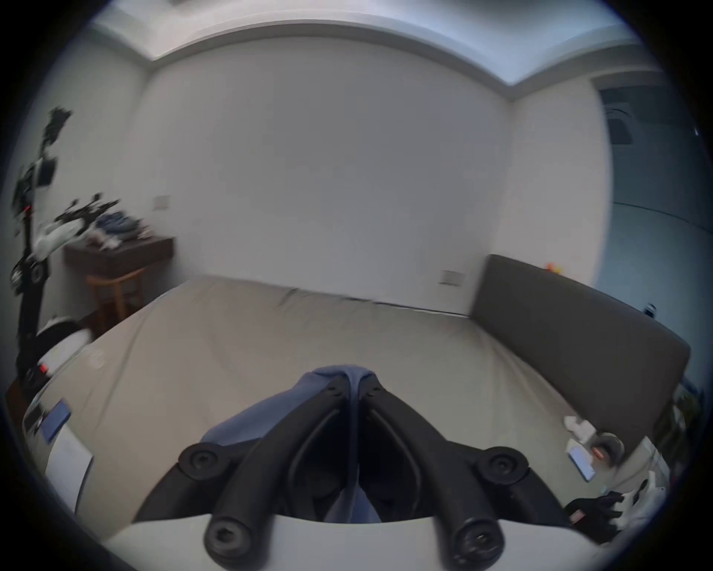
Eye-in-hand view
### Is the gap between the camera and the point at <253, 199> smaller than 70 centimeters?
nope

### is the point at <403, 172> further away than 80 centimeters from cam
yep

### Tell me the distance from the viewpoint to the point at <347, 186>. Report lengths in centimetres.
115.7 centimeters

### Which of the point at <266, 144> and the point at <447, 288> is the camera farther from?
the point at <447, 288>

